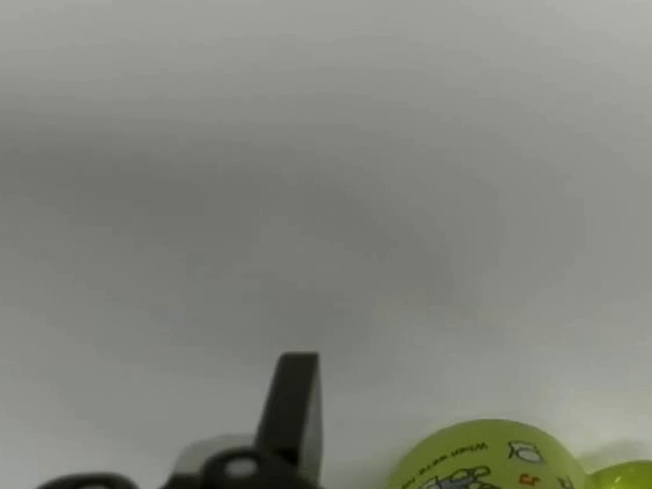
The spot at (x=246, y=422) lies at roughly 310 millimeters from the camera.
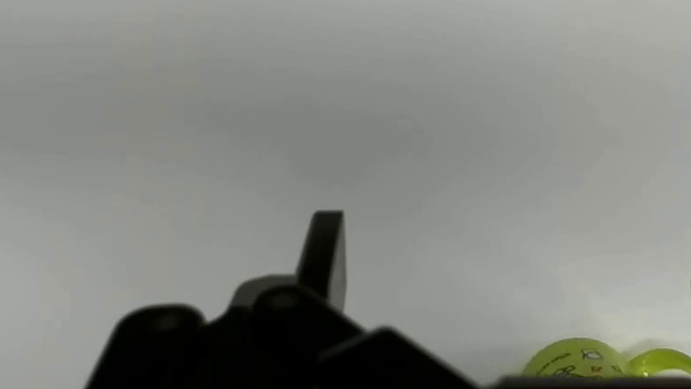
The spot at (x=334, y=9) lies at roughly 397 millimeters from the camera.
